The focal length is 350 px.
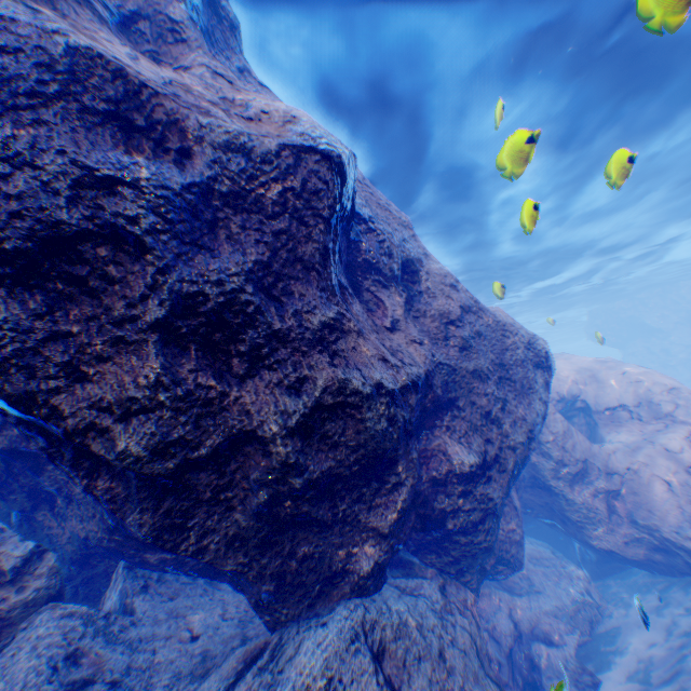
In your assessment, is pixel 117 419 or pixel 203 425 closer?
pixel 117 419

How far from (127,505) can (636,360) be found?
126ft

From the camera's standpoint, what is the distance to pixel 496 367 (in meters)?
6.16

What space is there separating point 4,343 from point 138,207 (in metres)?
1.30

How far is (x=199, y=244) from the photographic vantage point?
2.99 meters

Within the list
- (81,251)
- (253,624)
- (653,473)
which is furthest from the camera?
(653,473)

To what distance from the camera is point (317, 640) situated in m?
3.13

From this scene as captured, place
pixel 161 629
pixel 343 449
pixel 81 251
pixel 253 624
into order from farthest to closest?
pixel 253 624 > pixel 161 629 > pixel 343 449 > pixel 81 251

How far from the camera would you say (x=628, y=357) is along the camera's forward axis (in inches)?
1204

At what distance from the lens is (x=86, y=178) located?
2.48 metres

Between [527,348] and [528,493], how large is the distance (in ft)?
15.0

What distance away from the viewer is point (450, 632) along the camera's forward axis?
453 cm

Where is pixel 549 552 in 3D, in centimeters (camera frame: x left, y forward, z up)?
(-560, 950, -569)

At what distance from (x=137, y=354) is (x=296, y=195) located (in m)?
2.10

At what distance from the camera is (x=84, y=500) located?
13.8 ft

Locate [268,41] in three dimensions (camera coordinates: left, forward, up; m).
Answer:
(1.44, 6.43, 5.66)

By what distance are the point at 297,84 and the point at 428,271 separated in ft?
16.7

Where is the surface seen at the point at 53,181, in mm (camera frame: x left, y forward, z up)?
(1994, 2359, 1117)

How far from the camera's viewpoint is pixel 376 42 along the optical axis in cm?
675

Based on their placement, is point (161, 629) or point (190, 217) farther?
point (161, 629)

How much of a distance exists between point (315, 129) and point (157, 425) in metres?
3.47

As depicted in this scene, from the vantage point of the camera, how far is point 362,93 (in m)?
7.75

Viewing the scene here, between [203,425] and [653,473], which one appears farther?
[653,473]
